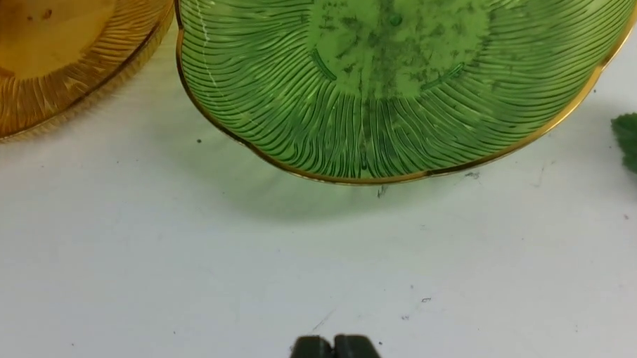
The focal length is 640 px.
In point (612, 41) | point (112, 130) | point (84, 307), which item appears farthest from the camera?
point (112, 130)

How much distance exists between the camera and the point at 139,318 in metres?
0.340

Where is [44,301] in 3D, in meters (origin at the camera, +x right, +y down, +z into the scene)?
(-0.155, 0.069, 0.358)

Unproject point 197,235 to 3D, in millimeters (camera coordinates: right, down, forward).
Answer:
(-68, 31, 354)

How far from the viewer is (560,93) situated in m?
0.320

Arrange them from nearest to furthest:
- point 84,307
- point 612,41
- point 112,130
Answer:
point 612,41 < point 84,307 < point 112,130

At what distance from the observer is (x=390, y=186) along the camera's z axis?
0.341 metres

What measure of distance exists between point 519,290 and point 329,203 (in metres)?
0.106

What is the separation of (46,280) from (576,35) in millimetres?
320

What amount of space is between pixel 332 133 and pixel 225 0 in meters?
0.108

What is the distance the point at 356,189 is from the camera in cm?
34.4

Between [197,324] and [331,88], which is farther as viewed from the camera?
[331,88]

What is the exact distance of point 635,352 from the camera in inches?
11.06

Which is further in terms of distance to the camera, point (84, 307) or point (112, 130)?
point (112, 130)

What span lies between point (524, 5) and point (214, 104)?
0.182 meters

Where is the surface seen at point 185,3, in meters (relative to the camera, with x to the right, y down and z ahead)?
(-0.077, -0.102, 0.377)

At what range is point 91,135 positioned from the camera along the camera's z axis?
15.80 inches

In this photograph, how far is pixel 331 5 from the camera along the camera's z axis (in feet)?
1.306

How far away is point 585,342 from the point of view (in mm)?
287

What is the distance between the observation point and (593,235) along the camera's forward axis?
30.7 cm

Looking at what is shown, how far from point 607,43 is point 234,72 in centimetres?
19.8

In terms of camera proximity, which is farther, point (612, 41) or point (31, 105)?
point (31, 105)

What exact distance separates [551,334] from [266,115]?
18.9 centimetres
